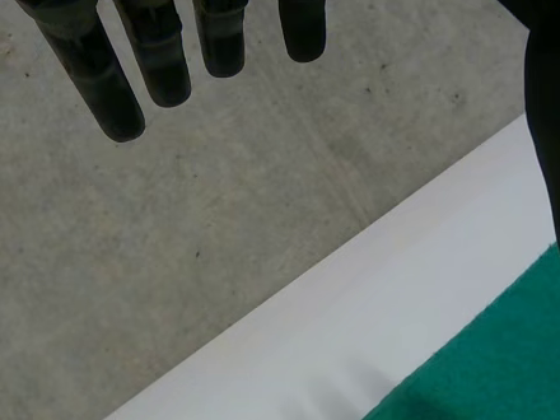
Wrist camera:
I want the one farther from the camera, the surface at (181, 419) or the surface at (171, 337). the surface at (171, 337)
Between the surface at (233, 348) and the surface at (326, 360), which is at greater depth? the surface at (233, 348)
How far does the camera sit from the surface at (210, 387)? approximately 482 mm
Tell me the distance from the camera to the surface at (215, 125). approximately 639 mm
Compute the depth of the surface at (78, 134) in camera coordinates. approximately 606 mm
